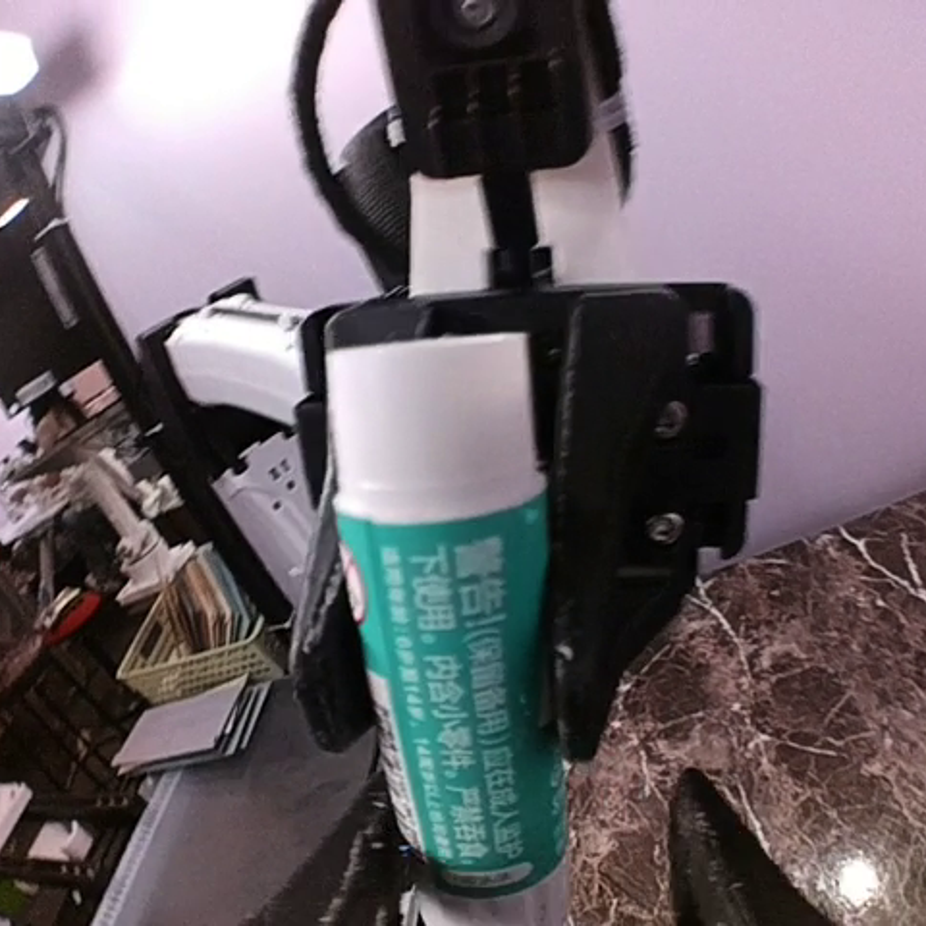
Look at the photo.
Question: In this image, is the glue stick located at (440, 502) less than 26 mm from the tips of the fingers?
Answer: No

